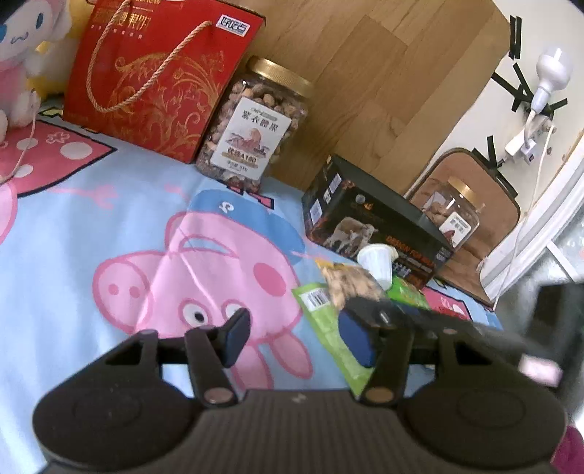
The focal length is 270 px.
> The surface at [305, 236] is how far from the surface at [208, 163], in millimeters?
It comes to 142 mm.
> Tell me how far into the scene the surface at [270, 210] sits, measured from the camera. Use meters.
I'd estimate 0.316 m.
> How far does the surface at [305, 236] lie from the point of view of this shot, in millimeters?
315 mm or so.
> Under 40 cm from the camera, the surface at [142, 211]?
yes
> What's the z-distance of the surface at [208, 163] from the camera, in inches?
I'd estimate 11.4 in.
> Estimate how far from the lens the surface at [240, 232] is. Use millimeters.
It's 251 mm away.
